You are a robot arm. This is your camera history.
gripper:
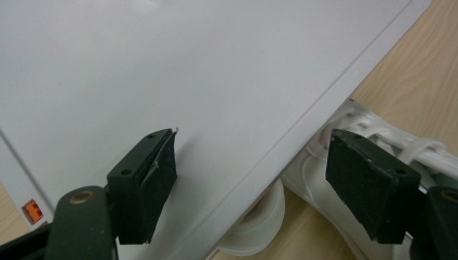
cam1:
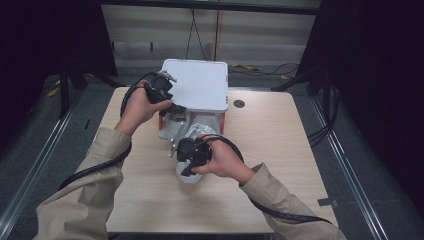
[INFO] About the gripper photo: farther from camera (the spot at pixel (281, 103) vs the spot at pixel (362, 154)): the spot at pixel (281, 103)
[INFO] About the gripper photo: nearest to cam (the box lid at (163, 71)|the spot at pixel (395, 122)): the box lid at (163, 71)
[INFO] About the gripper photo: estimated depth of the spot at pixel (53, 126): 12.0 centimeters
